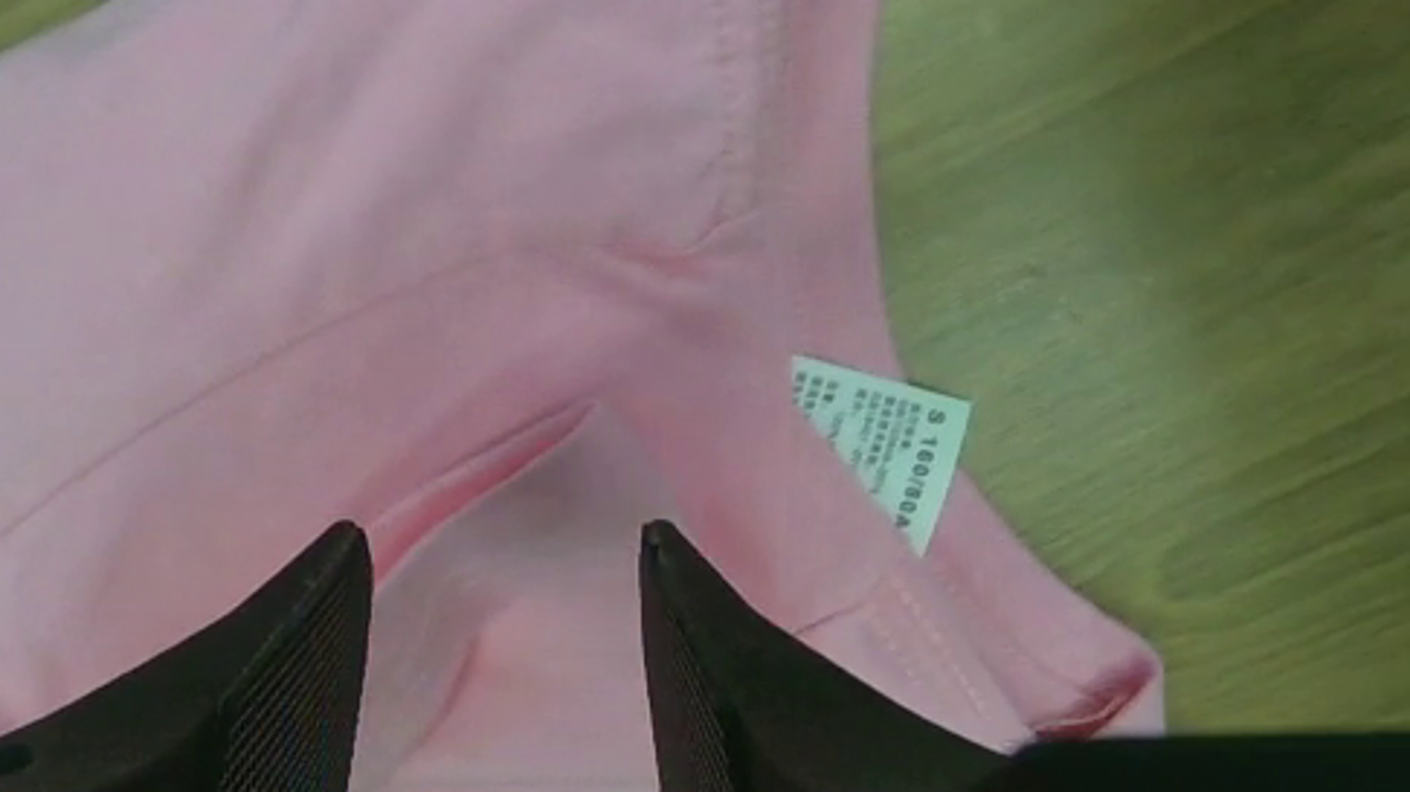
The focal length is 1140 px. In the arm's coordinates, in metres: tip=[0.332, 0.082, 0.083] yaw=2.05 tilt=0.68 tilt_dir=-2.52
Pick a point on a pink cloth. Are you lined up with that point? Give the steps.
Pink cloth: at (436, 219)
Spot straight below the gripper: (545, 451)
Error right in the image: about -0.017 m
Error up in the image: about 0.041 m
Image right, in the arm's axes = (cos(yaw), sin(yaw)) = (cos(2.05), sin(2.05)) = (-0.461, 0.887)
Image up, in the arm's axes = (-sin(yaw), cos(yaw)) = (-0.887, -0.461)
Move = error right * image right + error up * image up = -0.017 * (-0.461, 0.887) + 0.041 * (-0.887, -0.461) = (-0.029, -0.034) m
Goal = tip + move = (0.332, 0.082) + (-0.029, -0.034) = (0.303, 0.048) m
Length of the move = sqrt((-0.029)^2 + (-0.034)^2) = 0.045 m
Lined up (within 0.02 m)? 0.045 >= 0.02, so no
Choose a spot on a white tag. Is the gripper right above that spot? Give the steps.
White tag: at (895, 430)
Spot straight below the gripper: (545, 451)
Error right in the image: about 0.062 m
Error up in the image: about 0.003 m
Image right, in the arm's axes = (cos(yaw), sin(yaw)) = (cos(2.05), sin(2.05)) = (-0.461, 0.887)
Image up, in the arm's axes = (-sin(yaw), cos(yaw)) = (-0.887, -0.461)
Move = error right * image right + error up * image up = 0.062 * (-0.461, 0.887) + 0.003 * (-0.887, -0.461) = (-0.031, 0.054) m
Goal = tip + move = (0.332, 0.082) + (-0.031, 0.054) = (0.301, 0.136) m
Length of the move = sqrt((-0.031)^2 + 0.054^2) = 0.062 m
Lined up (within 0.02 m)? 0.062 >= 0.02, so no
